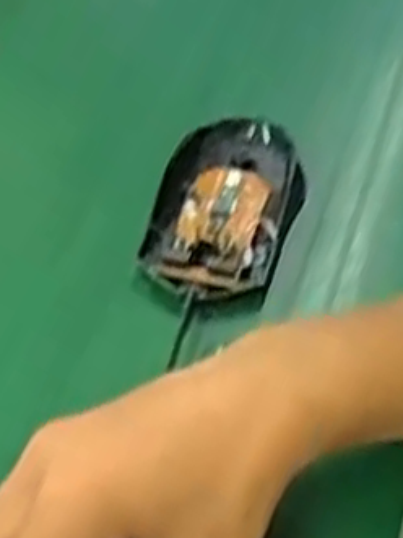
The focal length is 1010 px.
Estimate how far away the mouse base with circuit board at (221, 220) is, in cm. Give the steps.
Endpoints: (263, 119), (185, 296)
Actual size: about 9.0 cm
Size in pixels = sqrt((263 - 185)^2 + (296 - 119)^2) = 193 px
Distance = focal length * actual size / size in pixels = 1010 * 9.0 / 193 = 47.1 cm
